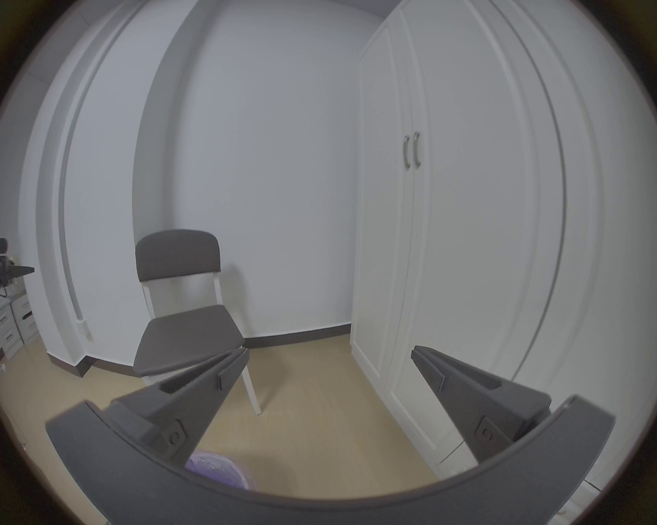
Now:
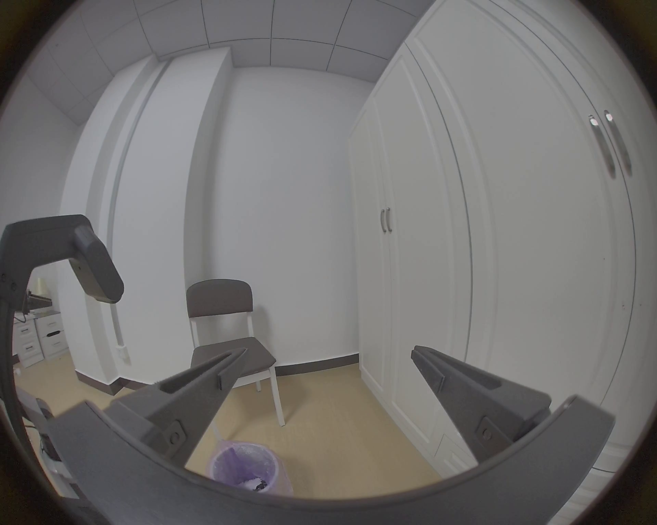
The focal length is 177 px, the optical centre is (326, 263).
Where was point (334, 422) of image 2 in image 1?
[320, 411]
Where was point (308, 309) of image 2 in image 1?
[292, 270]
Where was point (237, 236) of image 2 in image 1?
[204, 176]
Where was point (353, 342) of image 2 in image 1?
[345, 310]
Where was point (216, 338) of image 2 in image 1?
[179, 306]
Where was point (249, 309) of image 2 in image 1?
[216, 268]
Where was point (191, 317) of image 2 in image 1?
[143, 281]
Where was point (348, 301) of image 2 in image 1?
[341, 262]
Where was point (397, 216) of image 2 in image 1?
[431, 144]
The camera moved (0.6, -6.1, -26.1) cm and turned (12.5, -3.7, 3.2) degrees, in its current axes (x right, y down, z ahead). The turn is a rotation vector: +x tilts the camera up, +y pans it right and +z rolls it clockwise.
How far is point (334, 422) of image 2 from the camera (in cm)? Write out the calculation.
Match in image 1: (320, 411)
Lens distortion: too large to triangulate
Estimated depth: about 76.5 cm
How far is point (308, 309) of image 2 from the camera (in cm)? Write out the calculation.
Match in image 1: (292, 270)
Lens distortion: small
Without the rotation = (292, 270) rotated by (-12.5, 3.7, -3.2) degrees = (304, 311)
Shift in x = 304 - 308 = -4 px, too small to triangulate
Estimated depth: about 129.2 cm
